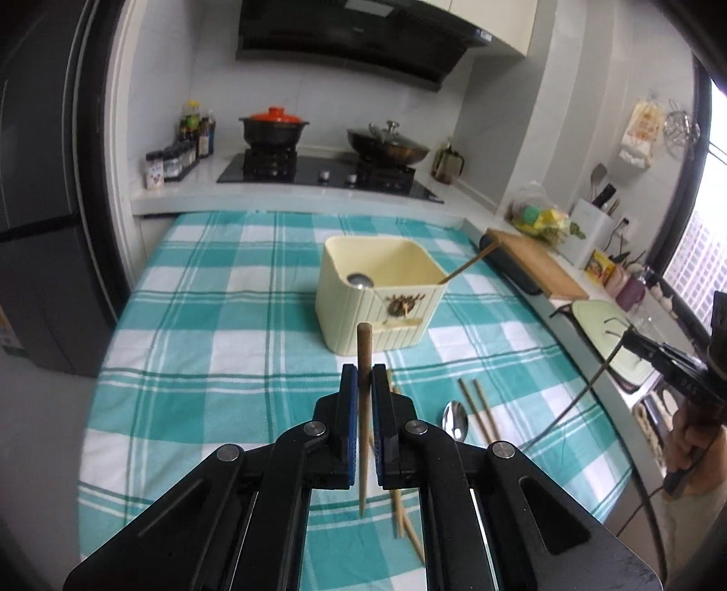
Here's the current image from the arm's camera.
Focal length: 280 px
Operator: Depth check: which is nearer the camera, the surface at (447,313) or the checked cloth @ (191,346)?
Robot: the checked cloth @ (191,346)
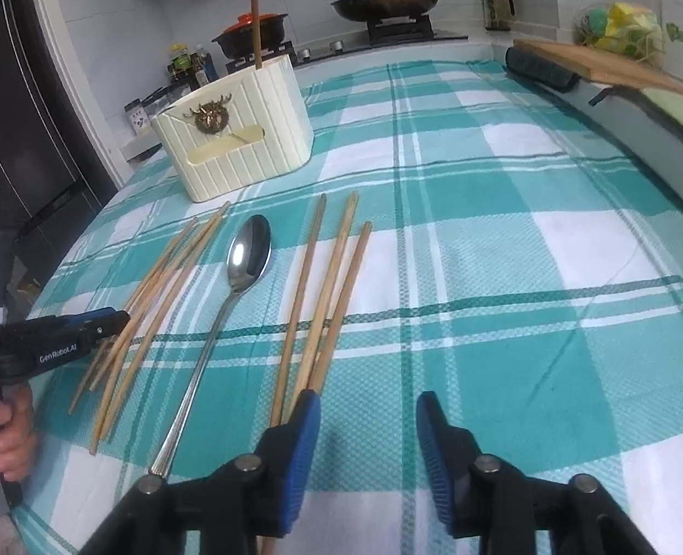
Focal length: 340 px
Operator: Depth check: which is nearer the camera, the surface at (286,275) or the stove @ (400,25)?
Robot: the surface at (286,275)
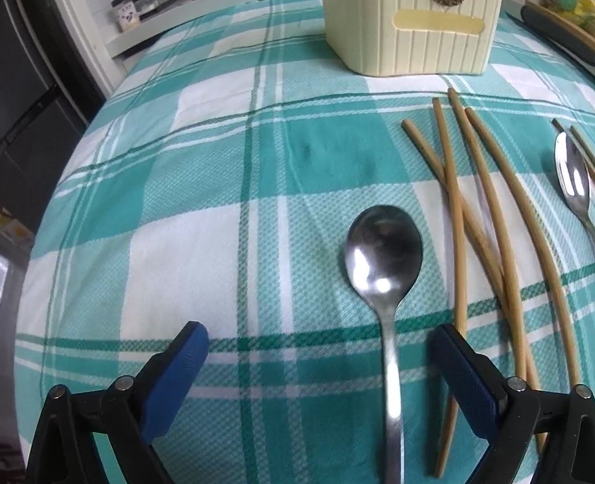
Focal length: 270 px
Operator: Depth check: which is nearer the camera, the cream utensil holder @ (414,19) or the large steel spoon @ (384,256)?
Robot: the large steel spoon
